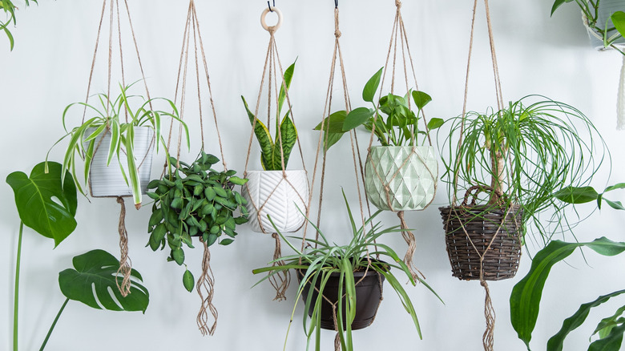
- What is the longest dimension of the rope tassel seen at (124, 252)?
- 0.7 ft
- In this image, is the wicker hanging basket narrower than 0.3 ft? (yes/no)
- no
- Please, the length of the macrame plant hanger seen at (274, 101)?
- 2.2 ft
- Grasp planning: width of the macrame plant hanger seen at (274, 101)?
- 0.4 ft
